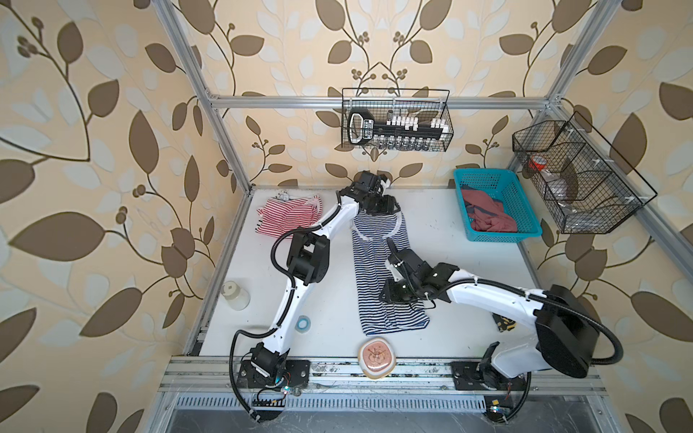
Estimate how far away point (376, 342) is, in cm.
78.5
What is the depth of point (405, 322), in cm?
84.6
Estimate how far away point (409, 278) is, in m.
0.659
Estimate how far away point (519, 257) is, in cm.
100.7
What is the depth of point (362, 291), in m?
0.912
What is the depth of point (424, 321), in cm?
83.0
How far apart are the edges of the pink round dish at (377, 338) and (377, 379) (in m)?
0.105
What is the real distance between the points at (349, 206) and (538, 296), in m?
0.472
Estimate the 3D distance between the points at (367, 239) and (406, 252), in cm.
38.8
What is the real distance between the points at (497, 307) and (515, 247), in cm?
63.4
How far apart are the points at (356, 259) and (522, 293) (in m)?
0.593
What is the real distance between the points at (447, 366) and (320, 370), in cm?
37.1
